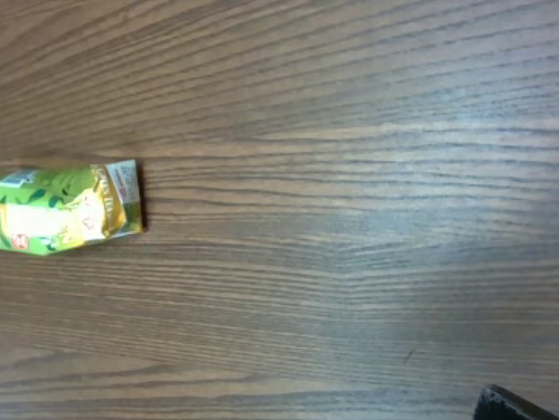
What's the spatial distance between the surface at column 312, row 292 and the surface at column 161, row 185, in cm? 13.6 centimeters
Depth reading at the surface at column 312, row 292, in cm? 33.1 centimeters
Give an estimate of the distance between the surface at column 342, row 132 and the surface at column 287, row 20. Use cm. 8.5 centimeters
